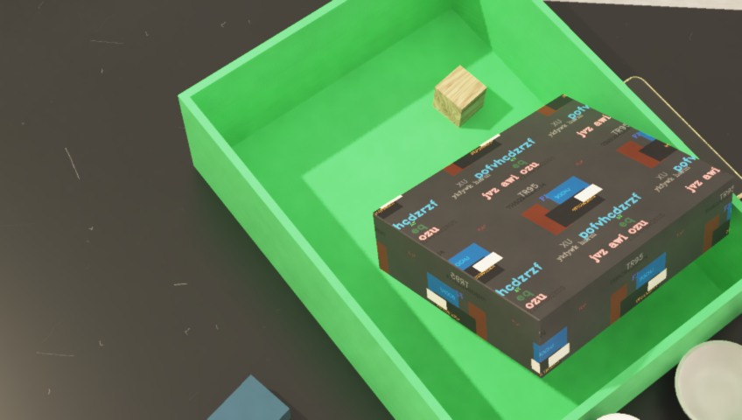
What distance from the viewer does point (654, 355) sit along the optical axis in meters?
0.924

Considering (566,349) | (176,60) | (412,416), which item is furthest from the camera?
(176,60)

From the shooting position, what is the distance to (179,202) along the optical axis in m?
1.106

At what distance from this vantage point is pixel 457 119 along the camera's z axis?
113.2cm

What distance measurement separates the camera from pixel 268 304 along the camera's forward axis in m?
1.064

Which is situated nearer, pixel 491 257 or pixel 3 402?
pixel 491 257

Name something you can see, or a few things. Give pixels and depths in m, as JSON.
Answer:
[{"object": "block", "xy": [459, 96], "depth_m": 1.118}]

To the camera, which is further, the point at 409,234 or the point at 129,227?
the point at 129,227

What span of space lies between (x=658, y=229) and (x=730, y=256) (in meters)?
0.147

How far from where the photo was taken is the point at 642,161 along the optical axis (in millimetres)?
979

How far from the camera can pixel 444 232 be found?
935 millimetres

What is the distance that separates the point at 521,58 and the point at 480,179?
201 mm

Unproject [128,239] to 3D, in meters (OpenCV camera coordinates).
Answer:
(-0.212, 0.026, 1.089)

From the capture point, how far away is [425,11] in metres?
1.171

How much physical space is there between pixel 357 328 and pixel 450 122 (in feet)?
0.882

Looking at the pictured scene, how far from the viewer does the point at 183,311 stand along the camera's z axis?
1.060 meters

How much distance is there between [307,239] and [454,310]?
20.0 cm

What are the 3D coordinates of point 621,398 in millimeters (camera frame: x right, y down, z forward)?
(197, 148, 979)
